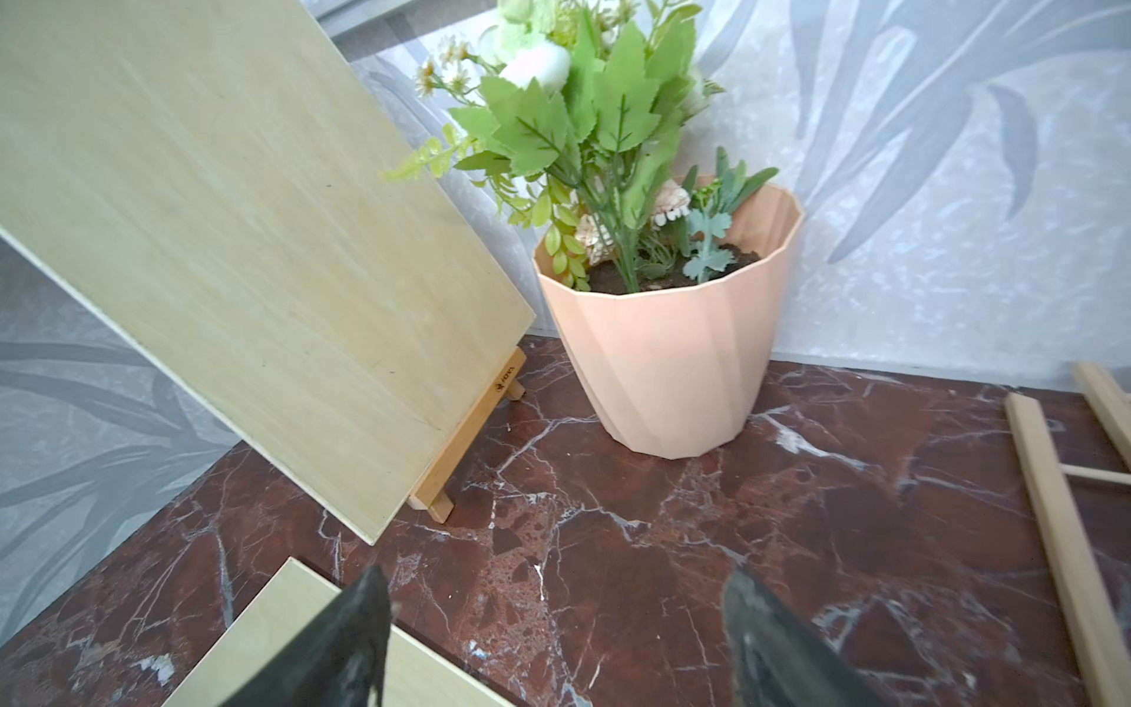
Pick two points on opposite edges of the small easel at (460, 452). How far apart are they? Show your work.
Physical size: about 18.8 cm
Opposite edges: (425, 510), (523, 352)
Size in the image = sqrt((523 - 425)^2 + (510 - 352)^2) = 186 px
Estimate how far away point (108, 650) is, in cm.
36.9
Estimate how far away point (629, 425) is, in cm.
34.7
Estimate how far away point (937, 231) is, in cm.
33.4
